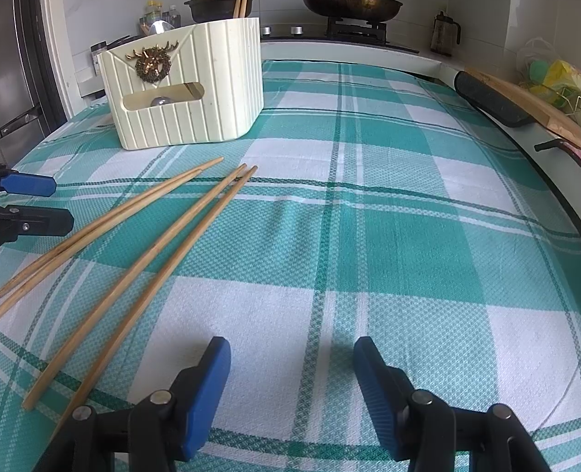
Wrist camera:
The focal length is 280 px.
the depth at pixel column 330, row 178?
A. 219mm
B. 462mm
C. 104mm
A
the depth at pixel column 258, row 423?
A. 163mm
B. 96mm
B
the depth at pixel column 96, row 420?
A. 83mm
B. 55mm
B
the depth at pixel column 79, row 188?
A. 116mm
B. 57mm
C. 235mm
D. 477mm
C
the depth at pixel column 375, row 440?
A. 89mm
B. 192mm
A
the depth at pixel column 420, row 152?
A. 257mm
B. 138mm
A
